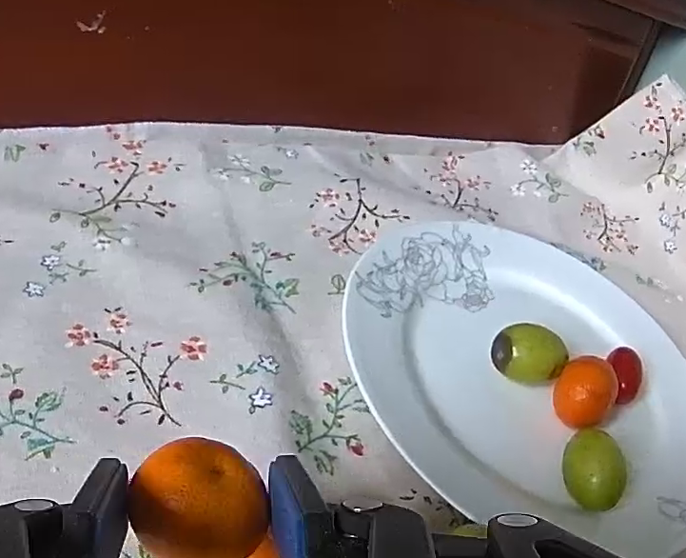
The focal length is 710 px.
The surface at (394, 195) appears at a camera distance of 39.1 cm.
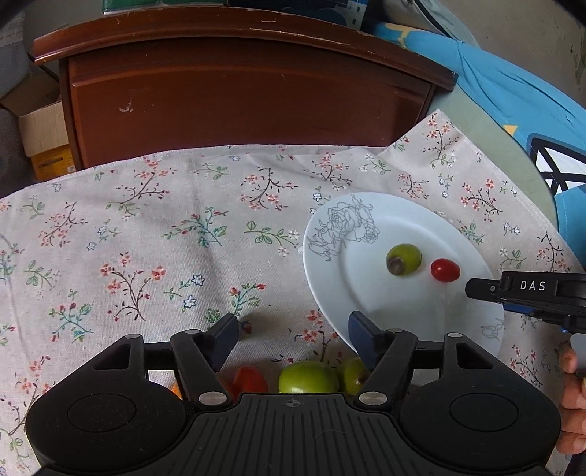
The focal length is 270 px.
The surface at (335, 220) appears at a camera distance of 23.8 cm.
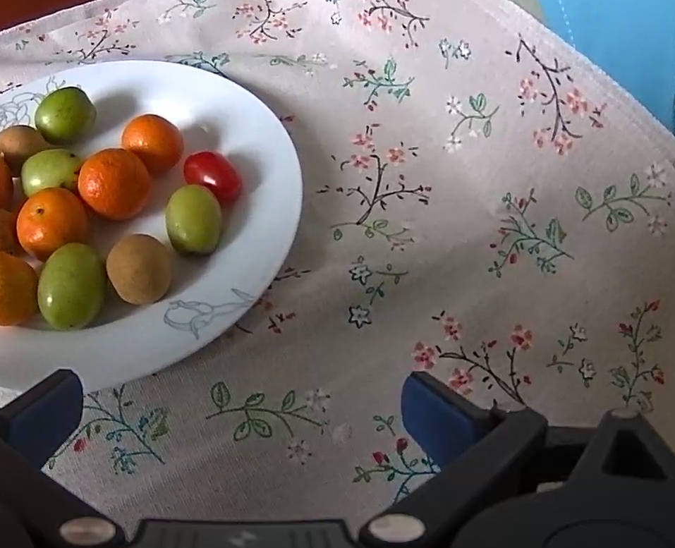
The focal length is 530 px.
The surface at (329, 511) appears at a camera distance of 17.1 cm.
